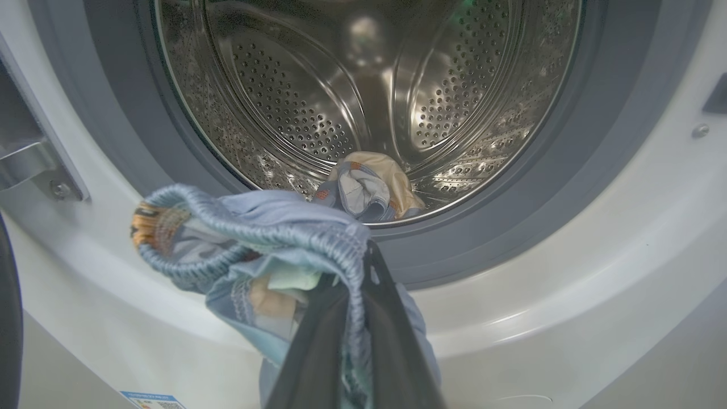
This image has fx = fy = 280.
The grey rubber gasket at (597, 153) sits 17.4 cm from the camera.
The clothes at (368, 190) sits 37.8 cm from the camera.
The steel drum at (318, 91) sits 45.8 cm from the camera.
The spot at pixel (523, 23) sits 40.0 cm from the camera.
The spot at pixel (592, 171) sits 18.2 cm from the camera.
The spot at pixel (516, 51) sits 42.3 cm from the camera.
